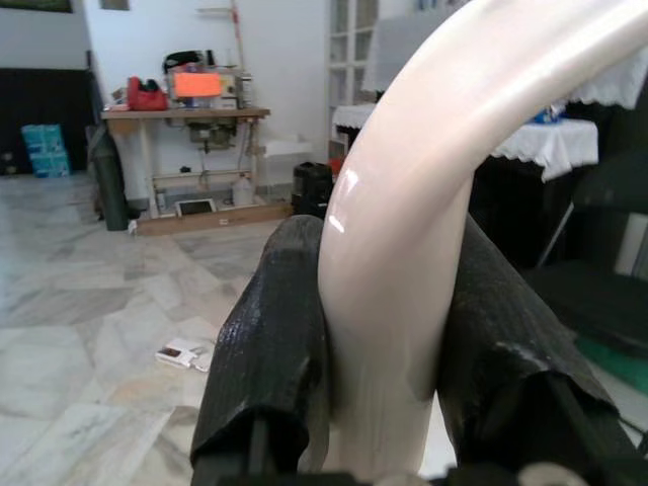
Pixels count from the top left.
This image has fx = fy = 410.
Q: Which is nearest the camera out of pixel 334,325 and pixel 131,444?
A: pixel 334,325
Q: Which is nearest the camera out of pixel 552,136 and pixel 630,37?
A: pixel 630,37
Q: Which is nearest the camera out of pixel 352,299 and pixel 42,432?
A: pixel 352,299
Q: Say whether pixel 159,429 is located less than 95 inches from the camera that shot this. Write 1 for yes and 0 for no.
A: 1
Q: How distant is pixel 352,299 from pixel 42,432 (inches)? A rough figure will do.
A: 53 inches
